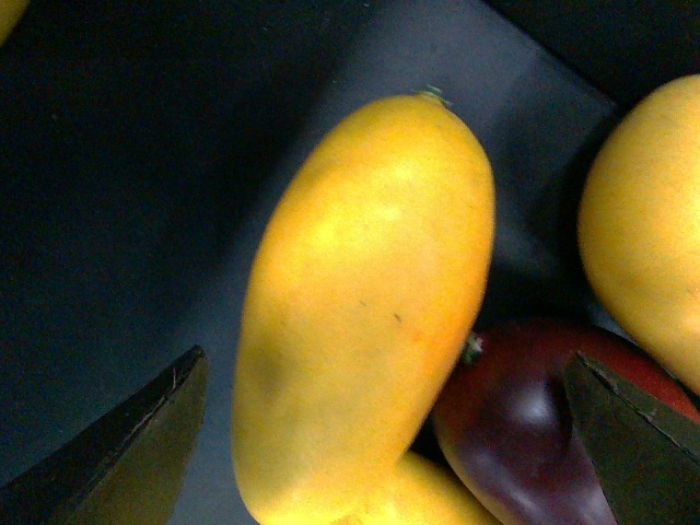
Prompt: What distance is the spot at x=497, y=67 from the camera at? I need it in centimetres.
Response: I'd say 13 cm.

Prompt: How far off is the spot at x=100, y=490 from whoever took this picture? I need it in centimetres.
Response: It's 6 cm away.

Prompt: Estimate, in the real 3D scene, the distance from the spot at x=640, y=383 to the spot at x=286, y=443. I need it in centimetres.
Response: My estimate is 8 cm.

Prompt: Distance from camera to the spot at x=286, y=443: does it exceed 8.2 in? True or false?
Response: false

